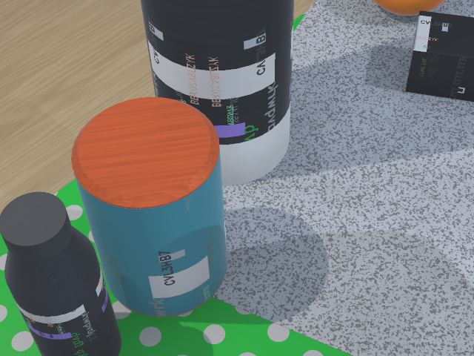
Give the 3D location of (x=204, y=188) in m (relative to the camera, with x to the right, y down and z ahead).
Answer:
(-0.016, 0.005, 0.368)

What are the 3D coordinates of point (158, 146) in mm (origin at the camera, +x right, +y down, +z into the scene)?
(-39, -16, 374)

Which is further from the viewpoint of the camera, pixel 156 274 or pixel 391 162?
pixel 391 162

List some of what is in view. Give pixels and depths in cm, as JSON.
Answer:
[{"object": "bottle", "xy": [57, 279], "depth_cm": 34.6}]

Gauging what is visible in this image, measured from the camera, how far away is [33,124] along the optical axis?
186.0 cm

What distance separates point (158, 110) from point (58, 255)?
0.094m

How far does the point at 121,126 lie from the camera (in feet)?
1.260

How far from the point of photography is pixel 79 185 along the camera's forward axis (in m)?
0.369

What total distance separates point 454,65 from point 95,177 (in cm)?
28.0

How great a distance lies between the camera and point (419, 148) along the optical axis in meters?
0.515

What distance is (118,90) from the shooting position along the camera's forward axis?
1929mm

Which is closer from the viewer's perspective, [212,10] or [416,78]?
[212,10]

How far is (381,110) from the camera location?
0.540 metres

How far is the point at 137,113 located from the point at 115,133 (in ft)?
0.055

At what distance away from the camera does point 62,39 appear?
2.066 meters

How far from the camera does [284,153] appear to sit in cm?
51.1

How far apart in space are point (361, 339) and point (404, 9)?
274 mm

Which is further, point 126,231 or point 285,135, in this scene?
point 285,135
